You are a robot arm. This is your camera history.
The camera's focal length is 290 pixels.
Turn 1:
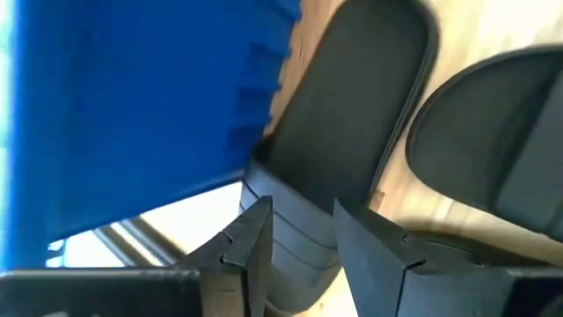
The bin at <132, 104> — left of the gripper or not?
Yes

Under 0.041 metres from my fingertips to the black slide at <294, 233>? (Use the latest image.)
No

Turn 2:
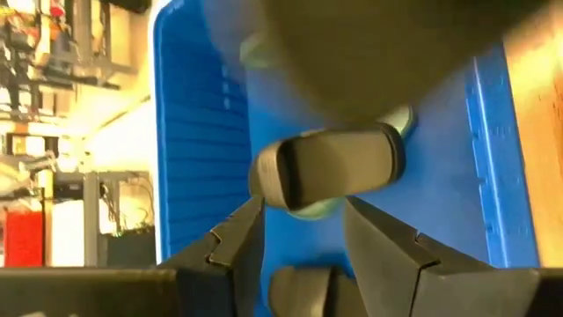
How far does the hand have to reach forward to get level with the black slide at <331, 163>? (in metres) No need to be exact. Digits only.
0.28

